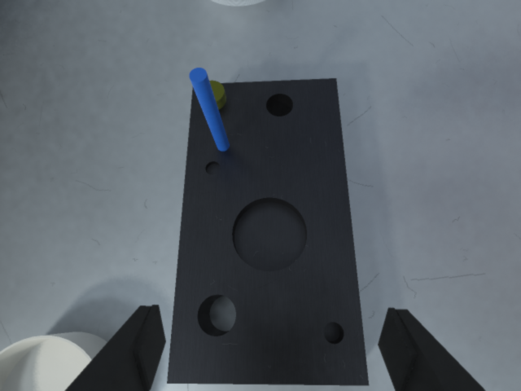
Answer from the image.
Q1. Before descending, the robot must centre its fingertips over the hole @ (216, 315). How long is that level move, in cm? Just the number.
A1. 3.4

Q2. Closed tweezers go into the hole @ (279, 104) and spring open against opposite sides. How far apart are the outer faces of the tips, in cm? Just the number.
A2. 1.9

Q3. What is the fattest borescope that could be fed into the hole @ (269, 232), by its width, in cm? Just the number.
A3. 4.6

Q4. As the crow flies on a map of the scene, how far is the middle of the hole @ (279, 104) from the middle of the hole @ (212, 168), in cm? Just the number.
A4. 6.6

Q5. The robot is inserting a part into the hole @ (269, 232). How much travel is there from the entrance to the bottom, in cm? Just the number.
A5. 1.0

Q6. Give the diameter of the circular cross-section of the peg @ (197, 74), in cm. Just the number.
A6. 0.9

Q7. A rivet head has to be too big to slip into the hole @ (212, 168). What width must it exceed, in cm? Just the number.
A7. 1.0

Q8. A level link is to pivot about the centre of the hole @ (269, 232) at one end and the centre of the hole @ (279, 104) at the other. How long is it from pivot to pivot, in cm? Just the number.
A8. 9.3

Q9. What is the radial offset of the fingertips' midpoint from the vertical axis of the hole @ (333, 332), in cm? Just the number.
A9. 3.3

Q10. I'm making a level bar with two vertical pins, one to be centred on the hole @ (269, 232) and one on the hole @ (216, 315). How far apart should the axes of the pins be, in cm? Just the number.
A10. 5.6

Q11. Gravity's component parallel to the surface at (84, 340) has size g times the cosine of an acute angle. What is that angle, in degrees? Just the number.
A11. 1

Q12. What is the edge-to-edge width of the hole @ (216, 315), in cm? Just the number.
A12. 2.2

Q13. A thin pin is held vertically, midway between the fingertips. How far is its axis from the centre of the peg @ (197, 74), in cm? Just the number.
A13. 11.2

